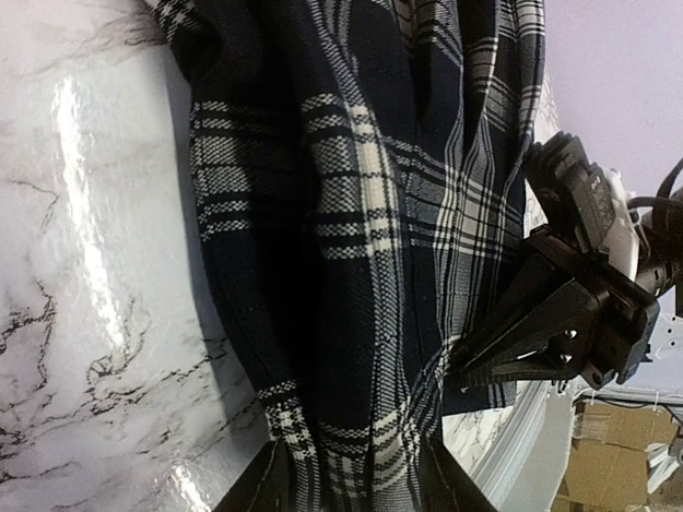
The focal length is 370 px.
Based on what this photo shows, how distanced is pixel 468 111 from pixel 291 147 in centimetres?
11.7

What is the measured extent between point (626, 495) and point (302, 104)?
9.372ft

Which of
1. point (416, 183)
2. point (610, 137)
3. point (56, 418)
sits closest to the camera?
point (56, 418)

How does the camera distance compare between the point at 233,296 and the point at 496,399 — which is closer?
the point at 233,296

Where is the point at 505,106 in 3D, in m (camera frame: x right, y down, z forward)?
(0.100, -0.092, 0.198)

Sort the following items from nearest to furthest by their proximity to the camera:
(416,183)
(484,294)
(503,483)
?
(416,183)
(484,294)
(503,483)

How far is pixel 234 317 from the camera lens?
0.094 meters

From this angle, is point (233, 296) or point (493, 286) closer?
point (233, 296)

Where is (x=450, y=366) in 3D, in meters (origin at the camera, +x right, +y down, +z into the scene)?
(0.060, 0.060, 0.190)

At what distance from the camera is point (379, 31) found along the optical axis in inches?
4.17

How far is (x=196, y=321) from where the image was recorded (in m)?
0.105

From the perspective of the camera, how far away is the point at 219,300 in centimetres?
9.5

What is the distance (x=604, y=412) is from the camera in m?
0.672

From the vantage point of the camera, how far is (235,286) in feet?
0.306

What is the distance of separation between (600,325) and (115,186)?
8.57 inches

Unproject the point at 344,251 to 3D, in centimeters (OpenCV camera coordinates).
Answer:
(0.1, -0.1, 8.1)

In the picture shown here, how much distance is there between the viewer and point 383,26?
10.6cm

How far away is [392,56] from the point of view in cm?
11.0

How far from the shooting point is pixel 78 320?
0.080 metres

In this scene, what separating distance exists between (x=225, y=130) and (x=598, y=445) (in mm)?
2582

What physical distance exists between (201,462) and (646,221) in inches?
10.97

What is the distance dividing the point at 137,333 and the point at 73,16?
9.7 centimetres

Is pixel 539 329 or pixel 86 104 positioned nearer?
pixel 86 104
